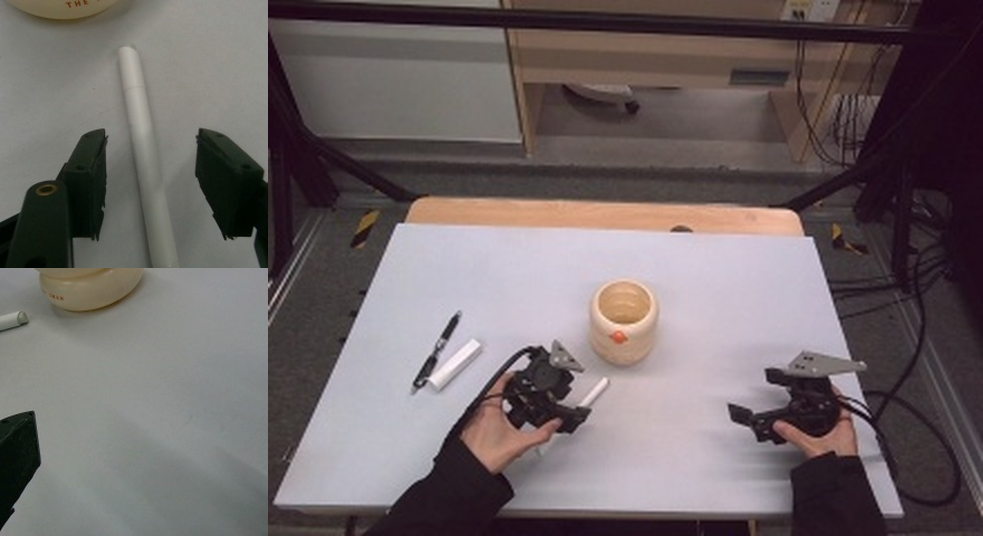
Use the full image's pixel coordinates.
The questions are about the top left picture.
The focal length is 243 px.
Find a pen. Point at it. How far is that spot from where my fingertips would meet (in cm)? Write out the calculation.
Where the fingertips would meet: at (147, 150), depth ≈ 11.4 cm
Pen: at (143, 139), depth ≈ 13.1 cm
Forward = object depth - fingertip depth = 13.1 - 11.4 = 1.7 cm
Right of the fingertips ≈ 0.0 cm
Down from the fingertips ≈ -0.5 cm
Distance = √(forward² + right² + down²) = √(1.7² + 0.0² + (-0.5)²) = 1.8 cm
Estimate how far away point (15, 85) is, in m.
0.142
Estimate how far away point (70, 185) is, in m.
0.071
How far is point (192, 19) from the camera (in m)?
0.159
